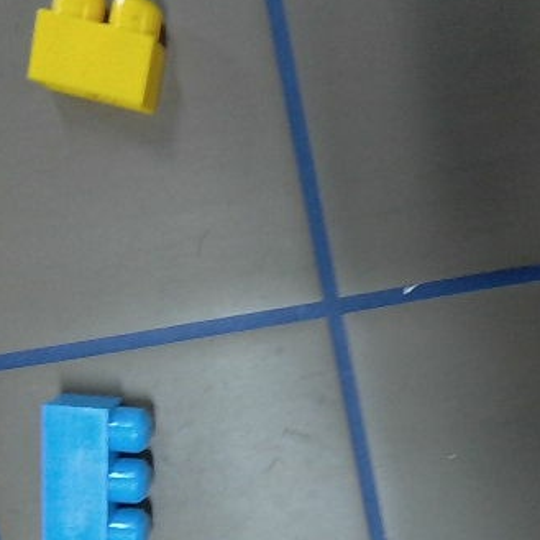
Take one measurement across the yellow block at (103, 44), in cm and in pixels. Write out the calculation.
Physical size ≈ 6.8 cm
Endpoints: (35, 28), (164, 59)
Size in pixels = sqrt((164 - 35)^2 + (59 - 28)^2) = 133 px
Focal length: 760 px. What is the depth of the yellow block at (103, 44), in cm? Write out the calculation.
Depth = focal length * physical size / size in pixels = 760 * 6.8 / 133 = 38.9 cm
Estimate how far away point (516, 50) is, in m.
0.436
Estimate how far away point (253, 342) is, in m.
0.463
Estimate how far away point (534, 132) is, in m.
0.444
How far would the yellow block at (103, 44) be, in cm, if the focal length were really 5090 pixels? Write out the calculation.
Depth = focal length * physical size / size in pixels = 5090 * 6.8 / 133 = 260.2 cm
